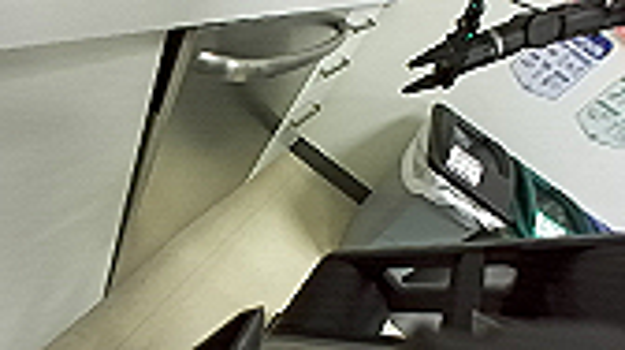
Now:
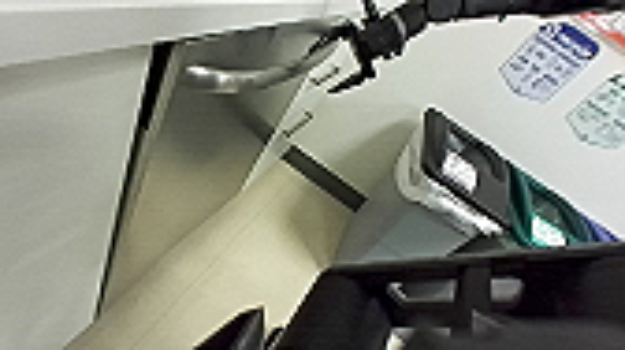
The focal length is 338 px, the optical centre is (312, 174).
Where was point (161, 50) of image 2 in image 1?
[172, 37]
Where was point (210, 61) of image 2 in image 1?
[220, 49]
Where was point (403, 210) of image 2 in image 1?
[406, 203]
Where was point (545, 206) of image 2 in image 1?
[550, 204]
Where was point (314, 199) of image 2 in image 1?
[320, 190]
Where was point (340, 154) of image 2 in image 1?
[347, 147]
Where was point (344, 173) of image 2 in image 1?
[350, 165]
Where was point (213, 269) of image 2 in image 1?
[219, 255]
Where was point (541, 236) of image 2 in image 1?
[543, 232]
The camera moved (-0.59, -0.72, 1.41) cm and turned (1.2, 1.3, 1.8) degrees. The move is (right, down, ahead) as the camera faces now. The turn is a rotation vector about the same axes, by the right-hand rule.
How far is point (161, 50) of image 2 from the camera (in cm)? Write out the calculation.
In image 1: (172, 37)
Lens distortion: small
With the camera's turn undone = (172, 37) rotated by (-1.2, -1.3, -1.8) degrees = (160, 48)
Disparity in y = 48 - 50 = -2 px, too small to triangulate
Depth by eye: about 38.2 cm
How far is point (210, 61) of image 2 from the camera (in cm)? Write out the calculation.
In image 1: (220, 49)
Lens distortion: small
With the camera's turn undone = (220, 49) rotated by (-1.2, -1.3, -1.8) degrees = (209, 59)
Disparity in y = 59 - 61 = -2 px, too small to triangulate
Depth by eye: about 44.5 cm
